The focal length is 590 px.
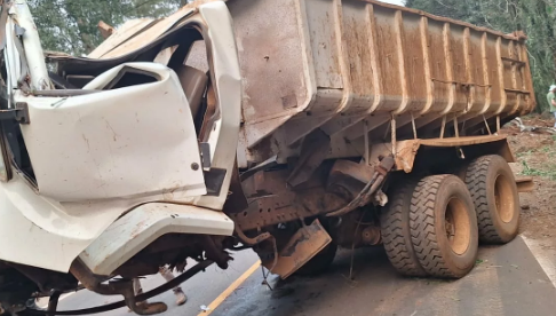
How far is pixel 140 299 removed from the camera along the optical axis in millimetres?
3499

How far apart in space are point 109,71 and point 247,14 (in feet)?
5.93

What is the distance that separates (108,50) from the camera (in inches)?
193

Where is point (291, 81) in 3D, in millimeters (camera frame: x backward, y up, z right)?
(-4403, 566, 96)

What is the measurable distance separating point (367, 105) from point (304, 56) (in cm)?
96

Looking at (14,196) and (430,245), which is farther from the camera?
(430,245)

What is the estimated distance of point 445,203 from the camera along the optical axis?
225 inches

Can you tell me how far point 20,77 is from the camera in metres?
2.91

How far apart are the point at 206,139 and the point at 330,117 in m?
1.67

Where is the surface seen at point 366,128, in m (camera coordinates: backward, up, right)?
(-5.42, 0.27, 0.80)

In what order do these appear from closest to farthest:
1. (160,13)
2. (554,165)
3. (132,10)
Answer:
(554,165) → (132,10) → (160,13)

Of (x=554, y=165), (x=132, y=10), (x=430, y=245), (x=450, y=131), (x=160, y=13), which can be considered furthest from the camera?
(x=160, y=13)

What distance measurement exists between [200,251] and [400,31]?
309 centimetres

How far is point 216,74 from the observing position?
11.3 feet

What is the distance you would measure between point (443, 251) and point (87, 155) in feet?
12.1

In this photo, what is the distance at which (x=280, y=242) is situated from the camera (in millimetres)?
5004

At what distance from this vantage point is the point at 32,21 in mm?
3216

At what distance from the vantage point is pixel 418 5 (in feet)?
104

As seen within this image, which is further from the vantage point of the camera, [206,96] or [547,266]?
[547,266]

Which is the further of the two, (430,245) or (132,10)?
(132,10)

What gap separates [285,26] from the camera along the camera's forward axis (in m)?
4.41

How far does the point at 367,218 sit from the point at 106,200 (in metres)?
3.69

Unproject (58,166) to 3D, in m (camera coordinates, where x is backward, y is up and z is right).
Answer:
(-2.73, -0.04, -1.03)
